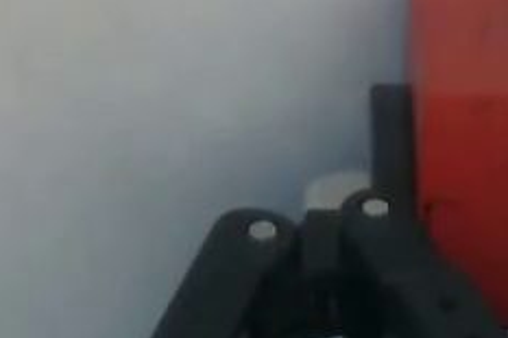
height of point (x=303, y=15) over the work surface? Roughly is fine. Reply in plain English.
Measured up from the work surface, point (x=303, y=15) is at 0 mm.
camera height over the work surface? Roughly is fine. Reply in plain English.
The camera is 246 mm above the work surface.
